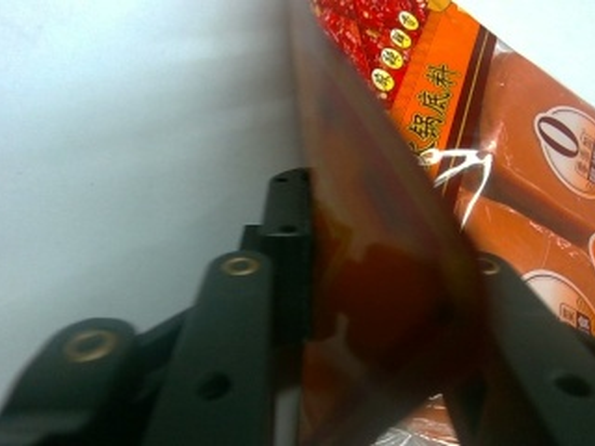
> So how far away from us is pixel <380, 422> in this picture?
7.9cm
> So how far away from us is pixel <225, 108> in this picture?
11.4cm
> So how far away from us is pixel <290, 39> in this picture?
12.0cm
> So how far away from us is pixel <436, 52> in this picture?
14.1cm
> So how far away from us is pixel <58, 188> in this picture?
9.2cm
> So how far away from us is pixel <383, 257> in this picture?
8.0cm
